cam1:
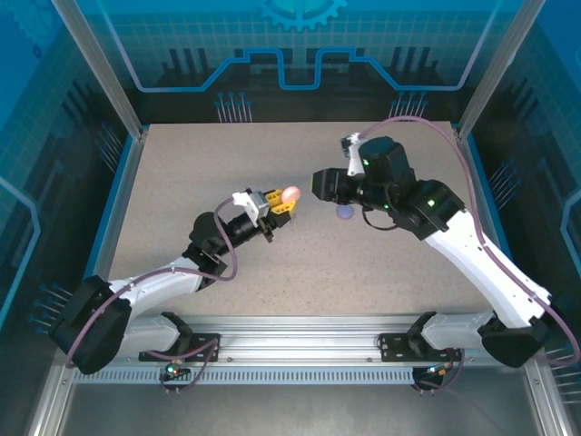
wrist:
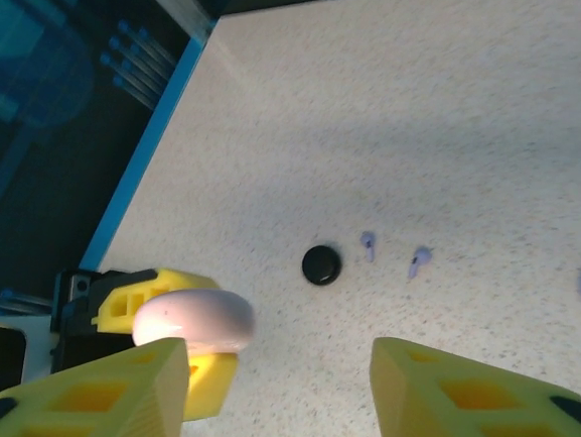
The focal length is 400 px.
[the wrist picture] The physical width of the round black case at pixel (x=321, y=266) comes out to 47 mm.
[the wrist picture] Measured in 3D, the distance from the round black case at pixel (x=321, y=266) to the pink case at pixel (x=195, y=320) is 328 mm.
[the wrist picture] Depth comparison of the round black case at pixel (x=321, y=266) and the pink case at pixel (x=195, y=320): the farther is the round black case.
